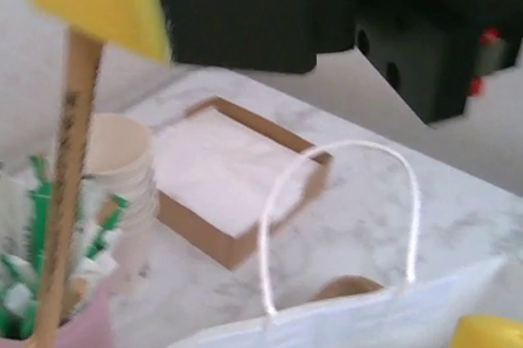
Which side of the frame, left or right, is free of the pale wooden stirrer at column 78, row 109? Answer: right
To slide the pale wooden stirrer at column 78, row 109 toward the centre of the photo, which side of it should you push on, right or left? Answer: left
